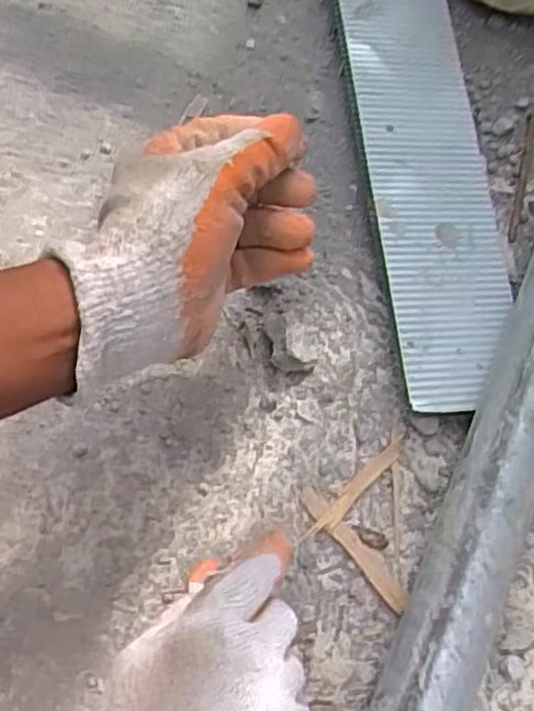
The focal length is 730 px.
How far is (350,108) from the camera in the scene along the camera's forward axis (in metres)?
0.54

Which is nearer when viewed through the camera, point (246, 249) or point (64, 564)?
point (246, 249)

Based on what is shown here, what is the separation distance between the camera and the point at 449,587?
37.6 cm

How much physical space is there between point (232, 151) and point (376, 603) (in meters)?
0.27

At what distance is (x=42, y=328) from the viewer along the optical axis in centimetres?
29.1

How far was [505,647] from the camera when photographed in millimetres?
420

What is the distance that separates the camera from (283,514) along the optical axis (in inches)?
17.72

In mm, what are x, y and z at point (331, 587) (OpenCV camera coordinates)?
(39, 140, 436)

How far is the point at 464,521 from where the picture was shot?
0.39 metres

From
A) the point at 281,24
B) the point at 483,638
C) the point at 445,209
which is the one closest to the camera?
the point at 483,638

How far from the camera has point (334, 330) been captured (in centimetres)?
48.9

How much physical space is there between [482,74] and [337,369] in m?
0.26

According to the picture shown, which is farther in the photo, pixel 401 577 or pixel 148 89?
pixel 148 89

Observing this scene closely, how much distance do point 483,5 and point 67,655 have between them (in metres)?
0.55

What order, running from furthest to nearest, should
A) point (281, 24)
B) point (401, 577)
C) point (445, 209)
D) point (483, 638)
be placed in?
point (281, 24)
point (445, 209)
point (401, 577)
point (483, 638)

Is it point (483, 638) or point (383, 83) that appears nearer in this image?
point (483, 638)

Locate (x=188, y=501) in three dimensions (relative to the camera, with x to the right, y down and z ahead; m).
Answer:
(-0.049, 0.092, 0.453)

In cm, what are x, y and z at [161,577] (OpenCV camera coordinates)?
(-6.4, 13.5, 44.0)

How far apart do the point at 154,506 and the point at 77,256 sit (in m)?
0.20

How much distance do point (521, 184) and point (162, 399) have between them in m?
0.30

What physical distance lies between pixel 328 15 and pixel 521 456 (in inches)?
14.97

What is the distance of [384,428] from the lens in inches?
18.33

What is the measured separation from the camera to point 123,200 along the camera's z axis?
0.33 m
